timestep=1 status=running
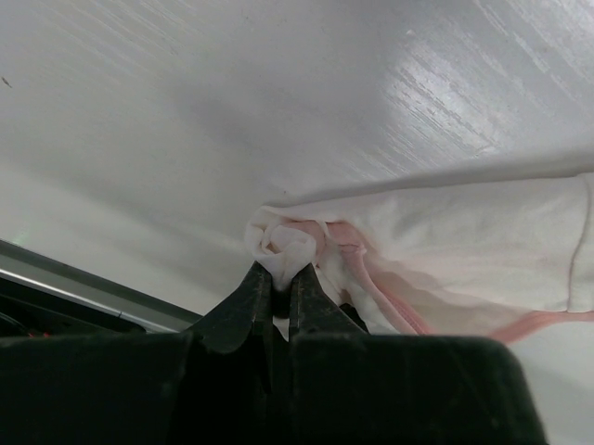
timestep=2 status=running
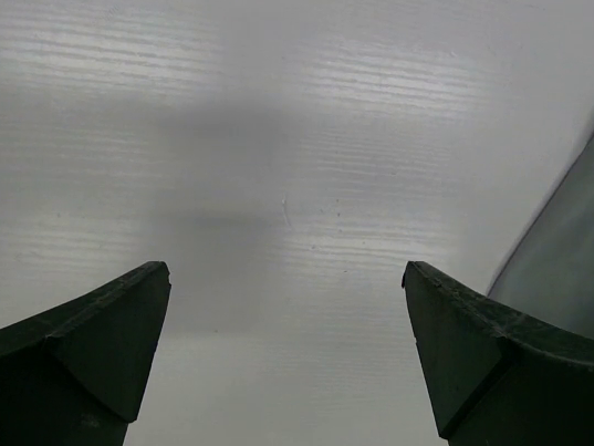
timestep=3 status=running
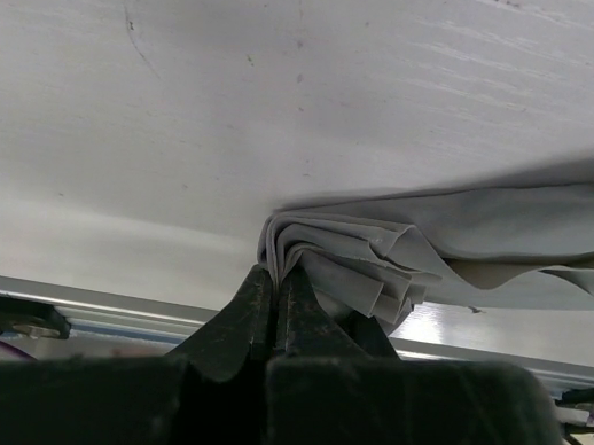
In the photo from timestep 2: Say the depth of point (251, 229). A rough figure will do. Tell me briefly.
I'd say 24 cm.

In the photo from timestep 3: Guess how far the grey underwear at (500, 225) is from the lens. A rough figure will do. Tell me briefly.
I'd estimate 12 cm.

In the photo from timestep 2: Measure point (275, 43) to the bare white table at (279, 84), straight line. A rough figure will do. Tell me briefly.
It comes to 2 cm.

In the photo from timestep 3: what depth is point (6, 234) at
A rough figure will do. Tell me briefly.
Depth: 18 cm.

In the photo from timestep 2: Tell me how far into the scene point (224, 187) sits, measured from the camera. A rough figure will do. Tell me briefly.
I'd estimate 23 cm.

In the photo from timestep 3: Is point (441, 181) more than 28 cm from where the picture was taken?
no

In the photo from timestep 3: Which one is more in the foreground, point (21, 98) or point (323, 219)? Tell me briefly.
I'd say point (21, 98).

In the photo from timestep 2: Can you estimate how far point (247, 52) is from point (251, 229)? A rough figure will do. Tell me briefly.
Somewhere around 9 cm.

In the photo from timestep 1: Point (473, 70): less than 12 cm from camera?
yes

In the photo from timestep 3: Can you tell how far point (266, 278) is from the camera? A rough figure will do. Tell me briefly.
Approximately 13 cm.

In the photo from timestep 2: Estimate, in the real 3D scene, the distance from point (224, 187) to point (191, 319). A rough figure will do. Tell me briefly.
roughly 8 cm

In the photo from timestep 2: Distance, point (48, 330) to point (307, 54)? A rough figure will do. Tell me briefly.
Estimated: 18 cm.

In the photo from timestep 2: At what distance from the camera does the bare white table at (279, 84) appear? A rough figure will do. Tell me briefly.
It's about 22 cm away.

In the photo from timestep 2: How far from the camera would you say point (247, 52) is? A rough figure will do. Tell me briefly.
Maybe 21 cm.

